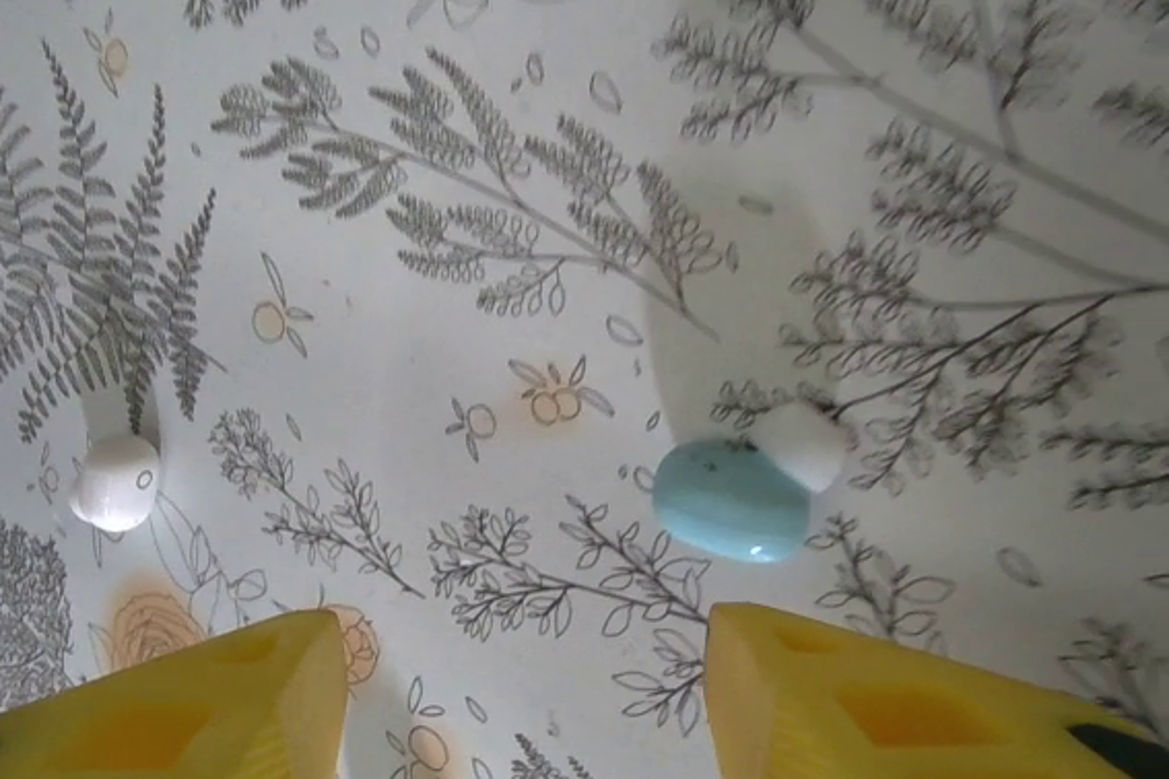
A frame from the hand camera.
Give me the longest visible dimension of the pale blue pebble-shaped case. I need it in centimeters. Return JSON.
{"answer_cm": 2.1}
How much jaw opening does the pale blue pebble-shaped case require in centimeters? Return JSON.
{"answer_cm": 1.5}
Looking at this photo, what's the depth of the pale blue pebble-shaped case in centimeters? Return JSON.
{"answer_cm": 11.0}
